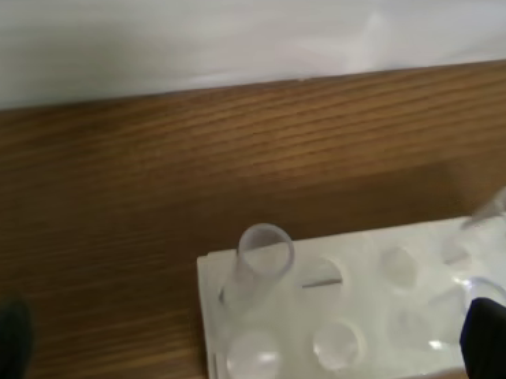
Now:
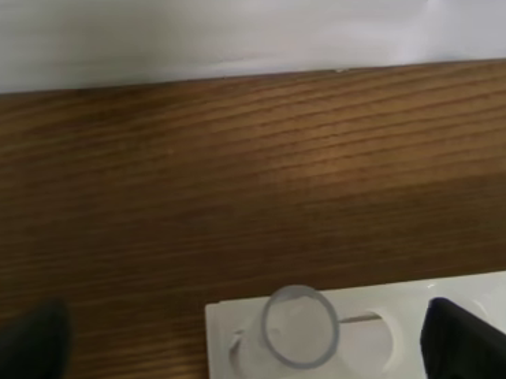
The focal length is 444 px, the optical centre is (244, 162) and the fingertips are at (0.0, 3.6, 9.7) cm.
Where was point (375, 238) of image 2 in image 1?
[337, 220]
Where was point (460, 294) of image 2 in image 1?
[391, 242]
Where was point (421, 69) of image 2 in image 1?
[372, 76]
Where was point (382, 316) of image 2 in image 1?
[333, 262]
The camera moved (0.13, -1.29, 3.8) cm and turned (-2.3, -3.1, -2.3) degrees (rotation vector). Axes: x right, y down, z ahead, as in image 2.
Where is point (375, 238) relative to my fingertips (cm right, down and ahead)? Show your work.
Match in image 1: (337, 220)
Lens distortion: small
With the camera's turn undone = (337, 220) rotated by (2.3, 3.1, 2.3) degrees = (360, 207)
Shift in y = 207 - 238 = -31 px
Pixels from centre = 207 - 162 = 45 px
Depth = (focal length * move down - pixels from centre * move ahead) / shift = (444 * (-1.29) - 45 * 3.8) / (-31) = (-572.76 - 171) / (-31) = -743.76 / (-31) = 24.0 cm
Right of the camera = (x - centre x) * depth / focal length = (375 - 244) * 24.0 / 444 = 7.1 cm
Down from the camera = (y - centre y) * depth / focal length = (238 - 162) * 24.0 / 444 = 4.1 cm
From the fingertips = (right, down, depth) - fingertips = (7.1, 4.1, 24.0) - (0.0, 3.6, 9.7) = (7.1, 0.5, 14.3) cm
Between the fingers? no
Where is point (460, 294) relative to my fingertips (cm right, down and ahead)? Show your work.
Match in image 1: (391, 242)
Lens distortion: small
With the camera's turn undone = (391, 242) rotated by (2.3, 3.1, 2.3) degrees = (414, 231)
Shift in y = 231 - 294 = -63 px
Pixels from centre = 231 - 162 = 69 px
Depth = (focal length * move down - pixels from centre * move ahead) / shift = (444 * (-1.29) - 69 * 3.8) / (-63) = (-572.76 - 262.2) / (-63) = -834.96 / (-63) = 13.3 cm
Right of the camera = (x - centre x) * depth / focal length = (460 - 244) * 13.3 / 444 = 6.5 cm
Down from the camera = (y - centre y) * depth / focal length = (294 - 162) * 13.3 / 444 = 4.0 cm
From the fingertips = (right, down, depth) - fingertips = (6.5, 4.0, 13.3) - (0.0, 3.6, 9.7) = (6.5, 0.4, 3.6) cm
Between the fingers? no
